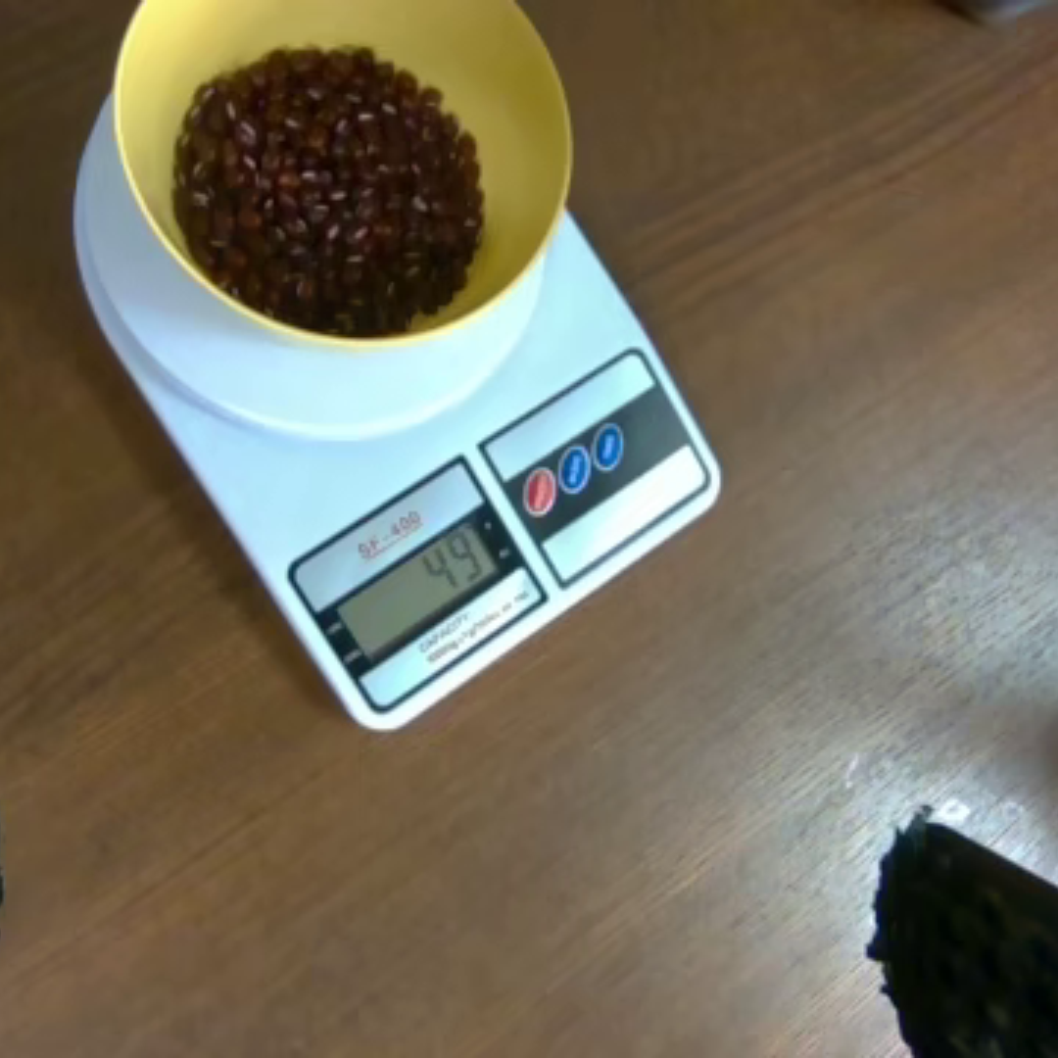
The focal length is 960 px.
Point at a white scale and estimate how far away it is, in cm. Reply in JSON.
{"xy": [448, 474], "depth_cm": 30.7}
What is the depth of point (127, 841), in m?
0.296
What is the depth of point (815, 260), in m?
0.373
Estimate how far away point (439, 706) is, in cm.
32.1
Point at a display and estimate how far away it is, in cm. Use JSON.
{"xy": [448, 568], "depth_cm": 30.9}
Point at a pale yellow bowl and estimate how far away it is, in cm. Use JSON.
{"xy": [506, 116], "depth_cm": 28.1}
